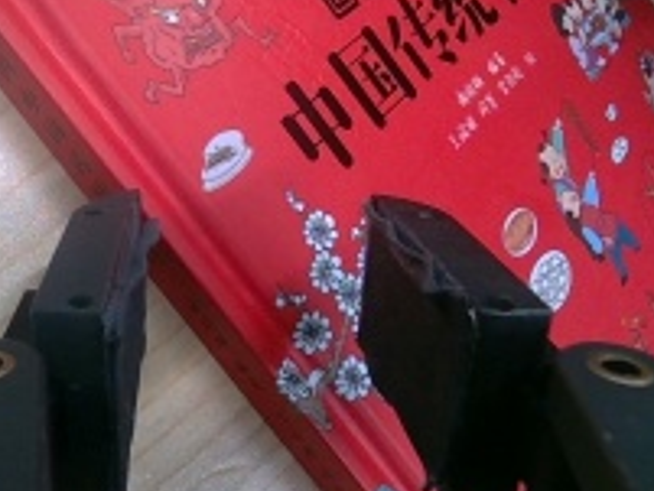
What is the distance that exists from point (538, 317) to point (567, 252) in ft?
0.309

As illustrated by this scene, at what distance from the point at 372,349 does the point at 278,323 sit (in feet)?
0.062

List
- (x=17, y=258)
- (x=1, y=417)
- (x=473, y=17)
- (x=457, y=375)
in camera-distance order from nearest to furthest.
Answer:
(x=1, y=417), (x=457, y=375), (x=17, y=258), (x=473, y=17)

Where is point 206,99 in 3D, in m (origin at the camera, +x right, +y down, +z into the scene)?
(-0.018, -0.022, 0.103)

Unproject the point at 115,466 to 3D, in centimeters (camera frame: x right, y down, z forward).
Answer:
(-2.2, 2.3, 7.2)

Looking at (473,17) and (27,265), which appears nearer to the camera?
(27,265)

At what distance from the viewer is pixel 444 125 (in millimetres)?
149

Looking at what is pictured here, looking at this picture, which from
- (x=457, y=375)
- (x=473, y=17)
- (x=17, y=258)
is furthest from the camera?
(x=473, y=17)

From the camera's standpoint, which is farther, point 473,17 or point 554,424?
point 473,17

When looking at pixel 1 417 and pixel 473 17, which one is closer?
pixel 1 417

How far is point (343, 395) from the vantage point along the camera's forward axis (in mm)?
116

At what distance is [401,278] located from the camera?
88 mm

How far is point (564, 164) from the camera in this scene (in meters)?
0.172

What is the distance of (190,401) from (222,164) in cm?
3.8

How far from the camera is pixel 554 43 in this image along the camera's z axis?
0.183 m

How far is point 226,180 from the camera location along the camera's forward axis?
0.335ft

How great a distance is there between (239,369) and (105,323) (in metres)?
0.049

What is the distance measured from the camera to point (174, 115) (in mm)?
99

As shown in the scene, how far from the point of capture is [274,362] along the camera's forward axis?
0.363ft

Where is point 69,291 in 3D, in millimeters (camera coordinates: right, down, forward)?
(-26, 5, 69)

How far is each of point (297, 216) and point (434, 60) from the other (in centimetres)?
6.1

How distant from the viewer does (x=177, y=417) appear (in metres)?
0.108

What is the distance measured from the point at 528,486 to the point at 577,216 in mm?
102
